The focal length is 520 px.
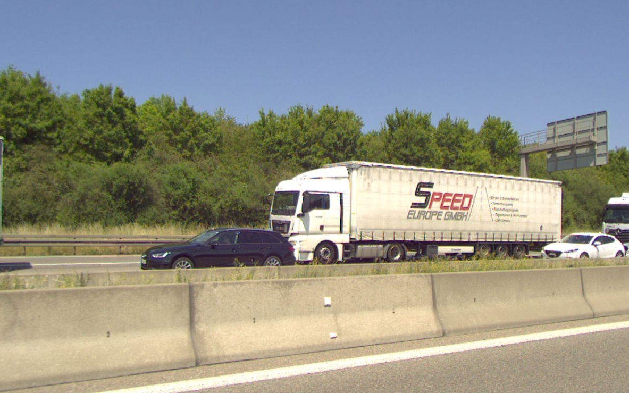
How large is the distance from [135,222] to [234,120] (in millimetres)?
20215

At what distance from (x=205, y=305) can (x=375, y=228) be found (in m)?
17.1

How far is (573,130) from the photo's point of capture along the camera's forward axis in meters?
36.9

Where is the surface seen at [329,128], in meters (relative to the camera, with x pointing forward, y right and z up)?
(49.76, 1.38, 6.09)

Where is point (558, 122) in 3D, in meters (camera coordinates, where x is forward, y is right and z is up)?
(38.59, 17.63, 5.16)

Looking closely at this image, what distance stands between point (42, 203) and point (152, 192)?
6663mm

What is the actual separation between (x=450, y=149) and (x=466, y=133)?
2749mm

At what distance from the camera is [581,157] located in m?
37.0

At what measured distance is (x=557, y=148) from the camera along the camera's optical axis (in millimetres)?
38623

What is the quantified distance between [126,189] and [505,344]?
105ft

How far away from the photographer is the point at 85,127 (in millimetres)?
37867

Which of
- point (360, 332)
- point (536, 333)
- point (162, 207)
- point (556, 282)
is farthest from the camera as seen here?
point (162, 207)

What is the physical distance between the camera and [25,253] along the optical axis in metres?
8.98

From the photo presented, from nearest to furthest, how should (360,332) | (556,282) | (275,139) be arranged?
1. (360,332)
2. (556,282)
3. (275,139)

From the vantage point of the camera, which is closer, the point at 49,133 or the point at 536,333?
the point at 536,333

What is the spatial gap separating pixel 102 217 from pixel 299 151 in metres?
20.2

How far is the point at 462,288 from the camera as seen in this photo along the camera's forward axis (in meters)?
7.69

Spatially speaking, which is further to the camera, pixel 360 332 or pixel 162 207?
pixel 162 207

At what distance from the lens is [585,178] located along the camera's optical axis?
61670mm

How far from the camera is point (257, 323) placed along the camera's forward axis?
19.2 feet

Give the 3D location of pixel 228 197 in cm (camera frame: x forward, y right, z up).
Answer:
(3799, -622, -10)

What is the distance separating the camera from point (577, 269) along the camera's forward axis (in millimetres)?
9305

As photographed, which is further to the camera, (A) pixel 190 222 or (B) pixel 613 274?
(A) pixel 190 222
